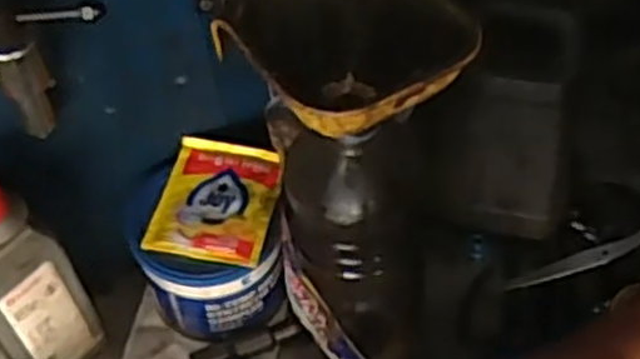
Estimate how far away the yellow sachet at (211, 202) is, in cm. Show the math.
Edges: (161, 190), (273, 214)
True size ≈ 7.9 cm
Apparent size = sqrt((273 - 161)^2 + (214 - 190)^2) = 115 px
Focal length ≈ 880 px
Distance from the camera = focal length * true size / apparent size = 880 * 7.9 / 115 = 60.5 cm
